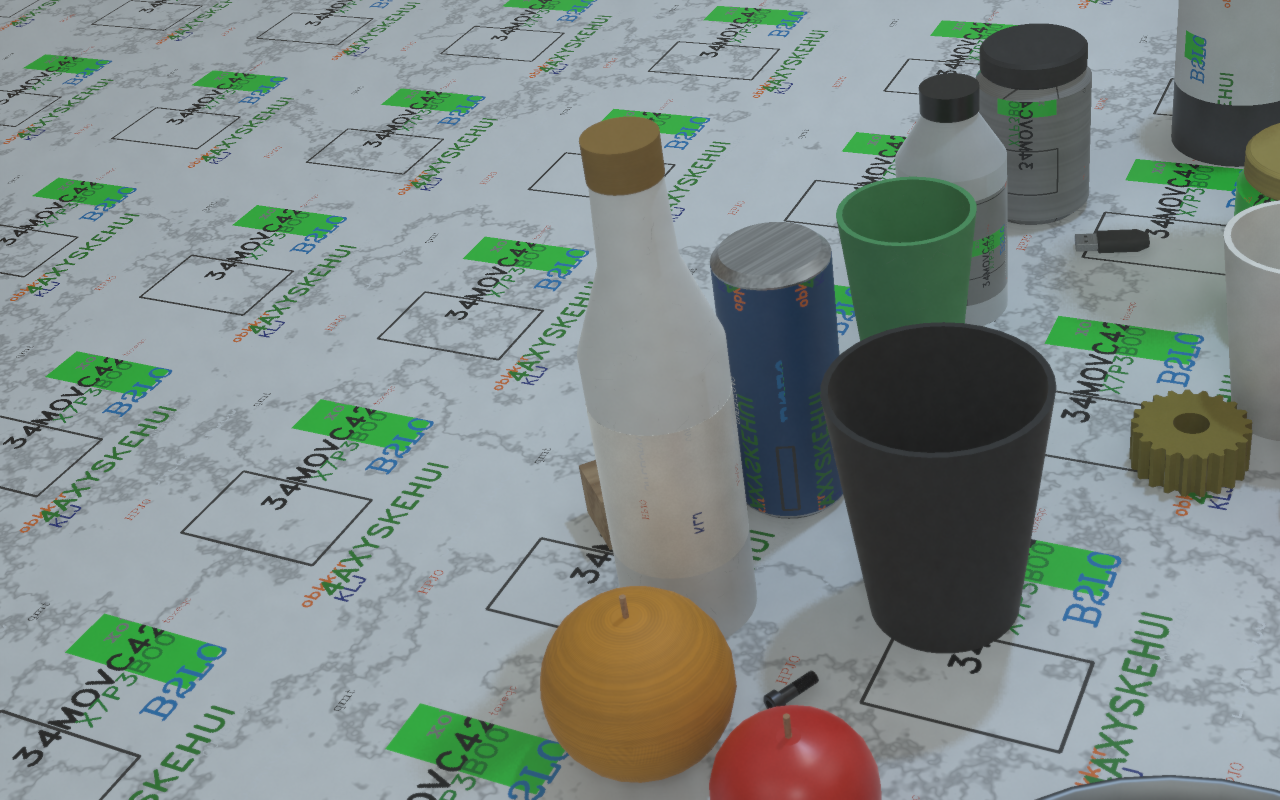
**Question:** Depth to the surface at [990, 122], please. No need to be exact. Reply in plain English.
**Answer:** It's roughly 37 in from the lens.

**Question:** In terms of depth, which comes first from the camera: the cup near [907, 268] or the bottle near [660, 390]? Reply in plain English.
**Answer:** The bottle is closer.

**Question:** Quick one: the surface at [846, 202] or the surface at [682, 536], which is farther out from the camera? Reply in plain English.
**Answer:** The surface at [846, 202] lies farther out.

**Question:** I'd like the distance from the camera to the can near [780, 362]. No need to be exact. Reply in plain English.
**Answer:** Roughly 29 in.

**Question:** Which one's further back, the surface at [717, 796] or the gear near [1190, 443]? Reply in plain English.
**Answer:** Probably the gear near [1190, 443].

